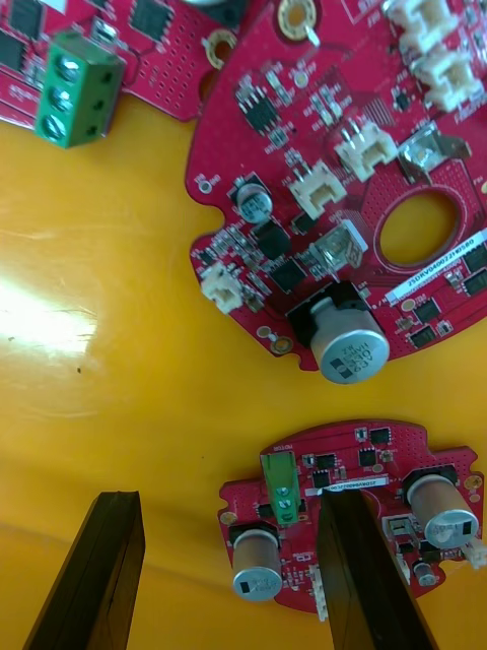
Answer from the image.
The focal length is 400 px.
What's the straight distance from the larger board @ [326, 182] over to the small board @ [350, 453]?
A. 9 centimetres
B. 19 centimetres
Answer: A. 9 centimetres
What's the distance from my viewpoint to the small board @ [350, 453]?
A. 5 centimetres
B. 8 centimetres
C. 13 centimetres
D. 3 centimetres
Answer: C. 13 centimetres
how far away is the spot at pixel [111, 413] from the camera in this shot
A. 12 centimetres
B. 7 centimetres
Answer: A. 12 centimetres
What is the depth value of the larger board @ [326, 182]?
A. 4 centimetres
B. 7 centimetres
C. 2 centimetres
D. 1 centimetre
Answer: B. 7 centimetres
How far from the camera would you say the spot at pixel [458, 448] is?
A. 21 centimetres
B. 35 centimetres
C. 8 centimetres
D. 13 centimetres
Answer: D. 13 centimetres
